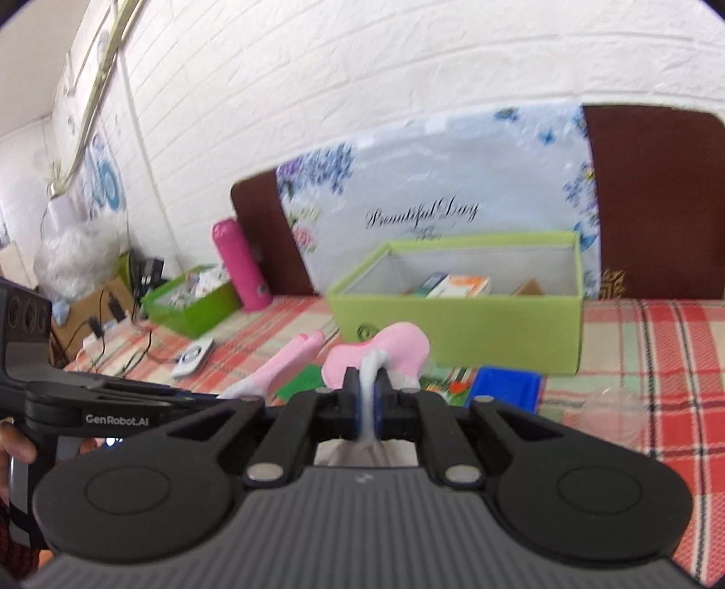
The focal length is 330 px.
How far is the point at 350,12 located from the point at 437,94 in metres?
0.186

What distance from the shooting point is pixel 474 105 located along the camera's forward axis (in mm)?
362

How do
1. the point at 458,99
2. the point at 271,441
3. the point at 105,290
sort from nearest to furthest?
the point at 271,441, the point at 458,99, the point at 105,290

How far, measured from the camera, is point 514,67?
311 mm

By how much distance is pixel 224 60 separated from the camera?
0.504m

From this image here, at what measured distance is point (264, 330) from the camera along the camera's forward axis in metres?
0.564

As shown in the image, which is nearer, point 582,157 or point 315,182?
point 582,157

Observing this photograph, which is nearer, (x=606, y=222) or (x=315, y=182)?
(x=606, y=222)

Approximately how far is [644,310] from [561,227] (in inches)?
5.95

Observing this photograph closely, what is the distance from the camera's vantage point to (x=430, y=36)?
0.338m

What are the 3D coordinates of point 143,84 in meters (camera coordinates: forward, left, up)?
(0.654, 0.613, 0.585)

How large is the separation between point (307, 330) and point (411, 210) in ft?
0.791

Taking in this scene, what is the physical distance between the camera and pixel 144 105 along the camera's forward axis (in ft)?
2.283

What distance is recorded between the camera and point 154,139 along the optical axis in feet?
2.424

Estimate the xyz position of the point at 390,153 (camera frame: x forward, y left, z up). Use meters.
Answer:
(0.432, -0.038, 0.190)

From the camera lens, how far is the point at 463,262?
1.468 feet

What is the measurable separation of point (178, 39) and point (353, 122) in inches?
21.03

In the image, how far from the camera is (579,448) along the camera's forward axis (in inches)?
2.19

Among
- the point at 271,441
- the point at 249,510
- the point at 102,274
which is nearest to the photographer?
the point at 249,510

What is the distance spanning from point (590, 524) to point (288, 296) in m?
0.688

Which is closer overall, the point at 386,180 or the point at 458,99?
the point at 458,99

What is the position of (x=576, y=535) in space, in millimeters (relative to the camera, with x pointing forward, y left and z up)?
(34, -33, -38)

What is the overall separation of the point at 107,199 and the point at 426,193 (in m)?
1.390
